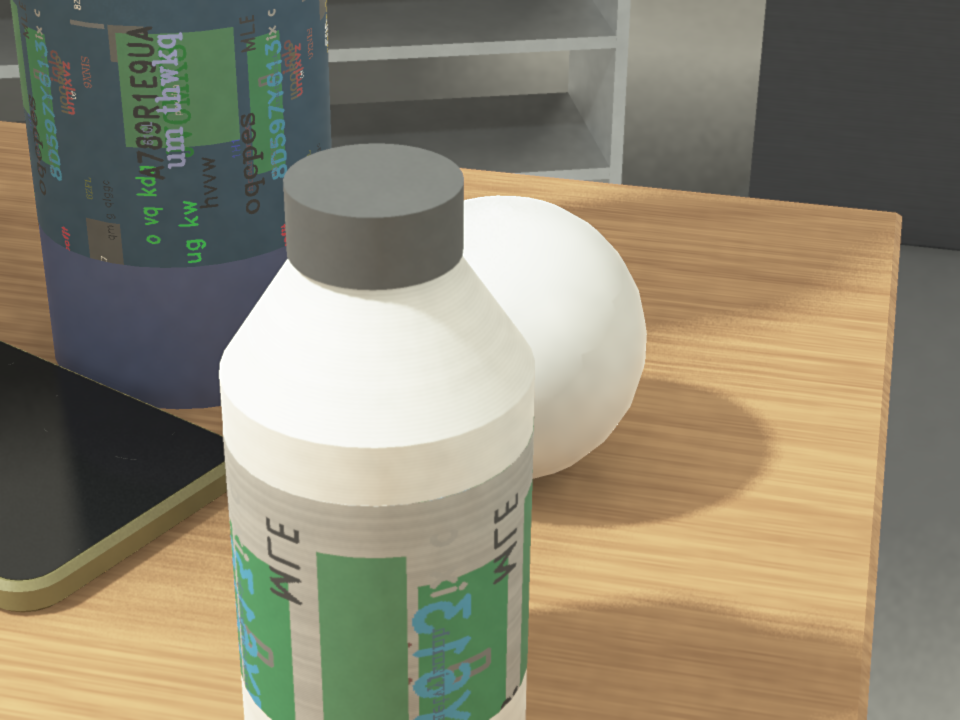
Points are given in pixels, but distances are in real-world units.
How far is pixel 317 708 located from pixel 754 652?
10.0 cm

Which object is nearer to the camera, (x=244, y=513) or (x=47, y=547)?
(x=244, y=513)

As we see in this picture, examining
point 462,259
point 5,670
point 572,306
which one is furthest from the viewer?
point 572,306

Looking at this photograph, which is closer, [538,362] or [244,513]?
[244,513]

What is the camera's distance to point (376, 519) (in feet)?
0.99

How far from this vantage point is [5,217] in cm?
55.3

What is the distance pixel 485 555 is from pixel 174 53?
0.518ft

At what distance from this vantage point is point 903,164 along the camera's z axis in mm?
1926

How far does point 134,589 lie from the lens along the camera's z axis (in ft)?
1.28

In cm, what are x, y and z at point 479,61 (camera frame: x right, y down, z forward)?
(-0.1, -40.5, 245.6)

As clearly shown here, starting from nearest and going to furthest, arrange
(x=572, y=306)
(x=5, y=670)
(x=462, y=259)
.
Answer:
1. (x=462, y=259)
2. (x=5, y=670)
3. (x=572, y=306)

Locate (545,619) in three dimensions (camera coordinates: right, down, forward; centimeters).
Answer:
(1.4, 5.5, 38.4)

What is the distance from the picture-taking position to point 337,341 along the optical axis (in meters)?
0.29

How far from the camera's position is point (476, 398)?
0.30m

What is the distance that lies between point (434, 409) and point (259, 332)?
0.03 meters

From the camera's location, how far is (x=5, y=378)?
45.3cm

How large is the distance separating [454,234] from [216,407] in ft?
0.57

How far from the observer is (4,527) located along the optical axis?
15.63 inches

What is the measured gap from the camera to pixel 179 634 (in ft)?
1.24

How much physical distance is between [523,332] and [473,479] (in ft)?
0.29

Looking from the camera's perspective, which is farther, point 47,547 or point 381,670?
point 47,547

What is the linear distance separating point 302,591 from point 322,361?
4.3cm

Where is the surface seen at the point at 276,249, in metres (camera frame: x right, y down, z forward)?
(-0.050, -0.027, 0.446)
